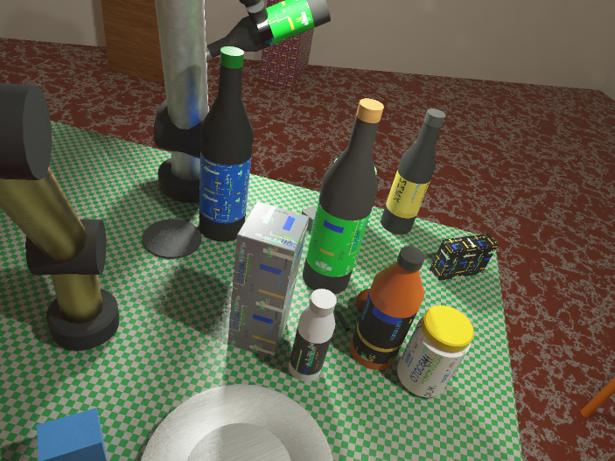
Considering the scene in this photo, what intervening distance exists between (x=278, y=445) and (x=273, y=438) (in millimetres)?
10

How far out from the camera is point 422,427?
1.975ft

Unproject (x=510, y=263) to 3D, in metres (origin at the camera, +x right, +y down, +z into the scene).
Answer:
(0.862, 0.141, 2.036)

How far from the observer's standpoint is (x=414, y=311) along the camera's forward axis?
587mm

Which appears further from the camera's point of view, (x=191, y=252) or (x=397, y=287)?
(x=191, y=252)

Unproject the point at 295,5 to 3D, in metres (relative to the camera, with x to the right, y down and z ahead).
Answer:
(-0.027, -0.497, 1.083)

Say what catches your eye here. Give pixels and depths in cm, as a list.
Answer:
- bottle (344,206): 63.9 cm
- jar (435,351): 57.4 cm

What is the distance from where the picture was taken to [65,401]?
558 mm

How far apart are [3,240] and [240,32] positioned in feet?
2.16

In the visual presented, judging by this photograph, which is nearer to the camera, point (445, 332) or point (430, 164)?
point (445, 332)

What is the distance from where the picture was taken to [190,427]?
54.7 centimetres

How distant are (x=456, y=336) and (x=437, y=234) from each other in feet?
1.20

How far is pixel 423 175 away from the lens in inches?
31.80

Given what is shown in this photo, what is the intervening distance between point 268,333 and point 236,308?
0.05 metres

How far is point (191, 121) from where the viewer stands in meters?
0.78

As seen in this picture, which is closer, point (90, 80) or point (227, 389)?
point (227, 389)

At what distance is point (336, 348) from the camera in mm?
674

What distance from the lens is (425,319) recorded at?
1.919ft
